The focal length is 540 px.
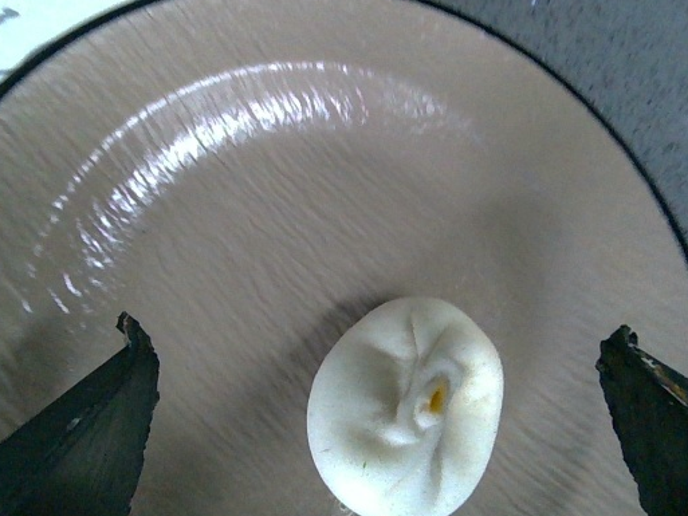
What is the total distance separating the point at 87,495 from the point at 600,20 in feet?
0.941

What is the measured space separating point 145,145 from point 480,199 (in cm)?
10.8

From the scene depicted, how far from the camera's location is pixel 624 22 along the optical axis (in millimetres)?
263

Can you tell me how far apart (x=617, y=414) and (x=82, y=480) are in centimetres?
8.8

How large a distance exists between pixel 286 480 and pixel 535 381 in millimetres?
77

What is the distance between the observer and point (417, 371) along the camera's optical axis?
130 mm

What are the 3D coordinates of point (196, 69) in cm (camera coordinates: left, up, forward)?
(4.6, 5.8, 16.2)

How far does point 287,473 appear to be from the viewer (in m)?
0.139

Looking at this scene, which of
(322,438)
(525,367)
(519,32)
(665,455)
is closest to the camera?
(665,455)

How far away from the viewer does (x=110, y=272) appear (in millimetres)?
146

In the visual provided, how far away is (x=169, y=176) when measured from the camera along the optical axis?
0.159 m

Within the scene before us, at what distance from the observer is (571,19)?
257 millimetres

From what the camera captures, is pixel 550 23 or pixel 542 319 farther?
pixel 550 23

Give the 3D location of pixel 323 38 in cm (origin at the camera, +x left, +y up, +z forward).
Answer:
(0.7, 7.2, 17.4)

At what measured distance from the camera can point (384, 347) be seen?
0.134 meters

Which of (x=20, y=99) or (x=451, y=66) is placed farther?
(x=451, y=66)

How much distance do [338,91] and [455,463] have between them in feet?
0.391

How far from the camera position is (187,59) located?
16.0 cm

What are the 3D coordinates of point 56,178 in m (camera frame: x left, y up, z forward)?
(0.078, 0.021, 0.141)

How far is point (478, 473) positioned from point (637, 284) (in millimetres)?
80

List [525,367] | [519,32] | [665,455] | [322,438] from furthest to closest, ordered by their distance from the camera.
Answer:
[519,32], [525,367], [322,438], [665,455]

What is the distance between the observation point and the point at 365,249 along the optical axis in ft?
0.551

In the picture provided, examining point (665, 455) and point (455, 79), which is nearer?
point (665, 455)
